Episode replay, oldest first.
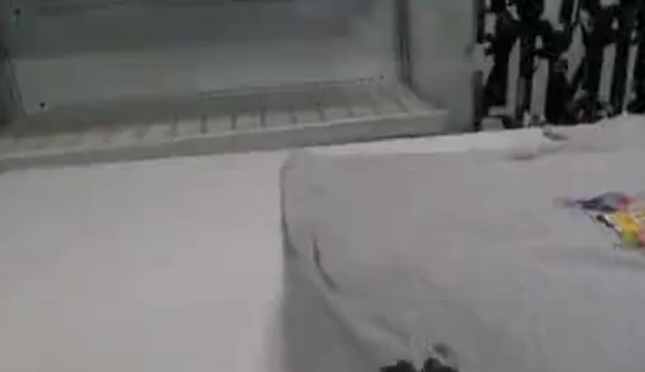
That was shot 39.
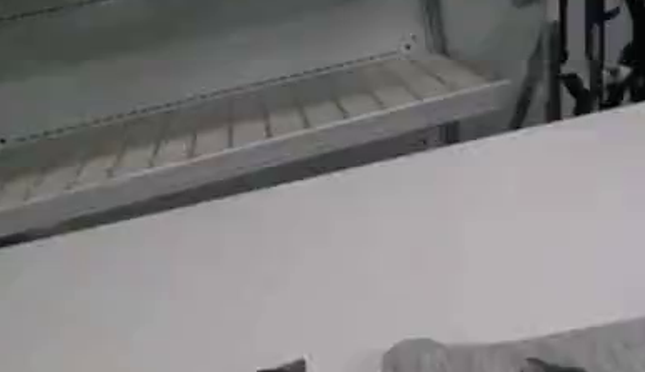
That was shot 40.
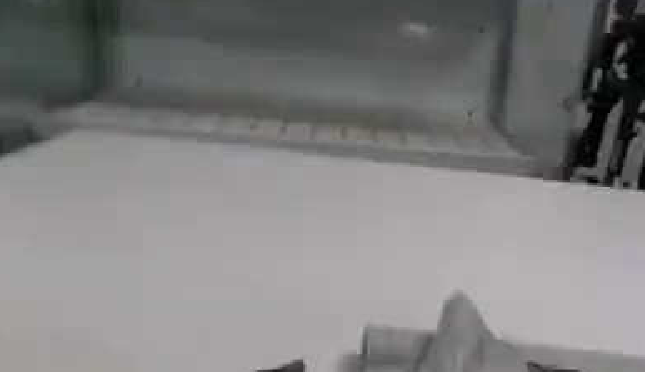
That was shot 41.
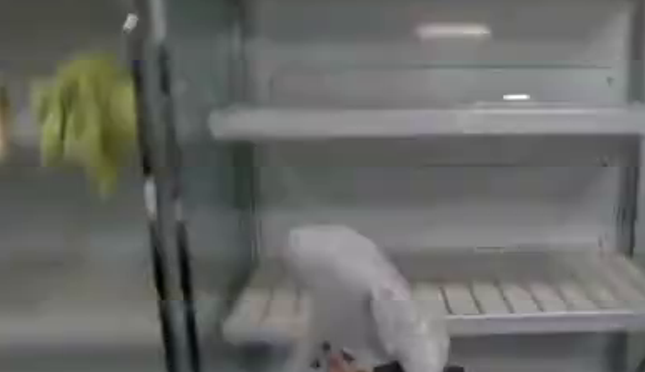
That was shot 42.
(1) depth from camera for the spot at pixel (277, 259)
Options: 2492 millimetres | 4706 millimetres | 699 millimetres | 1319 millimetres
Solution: 1319 millimetres
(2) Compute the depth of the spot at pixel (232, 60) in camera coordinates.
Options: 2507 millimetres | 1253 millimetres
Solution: 1253 millimetres
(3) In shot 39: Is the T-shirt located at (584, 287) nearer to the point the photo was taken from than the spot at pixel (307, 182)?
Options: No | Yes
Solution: Yes
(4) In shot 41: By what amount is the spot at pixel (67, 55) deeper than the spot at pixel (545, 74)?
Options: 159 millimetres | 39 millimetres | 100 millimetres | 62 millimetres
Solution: 159 millimetres
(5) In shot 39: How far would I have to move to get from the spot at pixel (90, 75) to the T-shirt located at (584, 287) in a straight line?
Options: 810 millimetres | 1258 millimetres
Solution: 1258 millimetres
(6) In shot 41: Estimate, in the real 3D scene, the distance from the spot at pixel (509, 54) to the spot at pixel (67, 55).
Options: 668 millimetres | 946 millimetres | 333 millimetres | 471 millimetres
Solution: 946 millimetres
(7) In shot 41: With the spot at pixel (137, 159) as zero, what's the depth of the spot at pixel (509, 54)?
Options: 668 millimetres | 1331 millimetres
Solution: 668 millimetres
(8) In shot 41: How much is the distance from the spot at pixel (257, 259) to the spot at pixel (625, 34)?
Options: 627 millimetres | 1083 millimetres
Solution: 1083 millimetres
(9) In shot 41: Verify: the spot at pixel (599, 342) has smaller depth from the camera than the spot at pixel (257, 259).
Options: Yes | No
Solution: Yes
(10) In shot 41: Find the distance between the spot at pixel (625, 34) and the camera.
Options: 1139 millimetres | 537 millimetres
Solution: 1139 millimetres
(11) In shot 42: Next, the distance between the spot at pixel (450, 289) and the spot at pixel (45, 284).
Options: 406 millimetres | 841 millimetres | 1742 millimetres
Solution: 841 millimetres
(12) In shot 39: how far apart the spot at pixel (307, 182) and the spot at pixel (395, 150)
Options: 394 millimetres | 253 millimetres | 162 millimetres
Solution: 162 millimetres
